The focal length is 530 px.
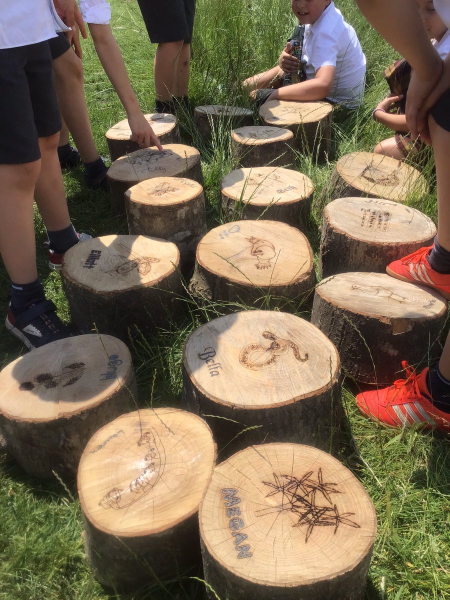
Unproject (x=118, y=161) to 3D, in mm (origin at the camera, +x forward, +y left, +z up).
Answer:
(3178, 638, 833)

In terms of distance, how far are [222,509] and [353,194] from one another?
2.07 metres

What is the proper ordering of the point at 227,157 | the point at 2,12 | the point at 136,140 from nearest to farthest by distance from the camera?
the point at 2,12 < the point at 136,140 < the point at 227,157

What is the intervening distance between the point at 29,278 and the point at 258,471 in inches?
55.3

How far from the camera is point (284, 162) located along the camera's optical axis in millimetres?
3408

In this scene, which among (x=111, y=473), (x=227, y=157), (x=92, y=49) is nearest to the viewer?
(x=111, y=473)

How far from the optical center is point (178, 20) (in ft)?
12.4

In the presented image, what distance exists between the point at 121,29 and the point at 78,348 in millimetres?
6045

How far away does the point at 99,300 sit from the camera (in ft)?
7.16

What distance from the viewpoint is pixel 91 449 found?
5.02 feet

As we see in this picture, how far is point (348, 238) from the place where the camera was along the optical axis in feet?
7.84

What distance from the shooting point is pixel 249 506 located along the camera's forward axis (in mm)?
1303

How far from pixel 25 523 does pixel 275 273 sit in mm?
1296

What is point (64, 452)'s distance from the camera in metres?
1.75

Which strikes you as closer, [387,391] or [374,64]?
[387,391]

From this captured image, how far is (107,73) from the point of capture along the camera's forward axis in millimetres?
2871

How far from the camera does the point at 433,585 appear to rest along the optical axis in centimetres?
148

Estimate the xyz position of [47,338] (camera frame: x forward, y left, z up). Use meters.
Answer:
(2.26, 0.76, -0.17)

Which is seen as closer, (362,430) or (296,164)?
(362,430)

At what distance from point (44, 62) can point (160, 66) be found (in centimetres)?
205

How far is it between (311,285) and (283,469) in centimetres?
107

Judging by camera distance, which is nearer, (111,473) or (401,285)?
(111,473)

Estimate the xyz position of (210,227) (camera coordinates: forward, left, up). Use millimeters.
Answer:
(3135, 84, 431)
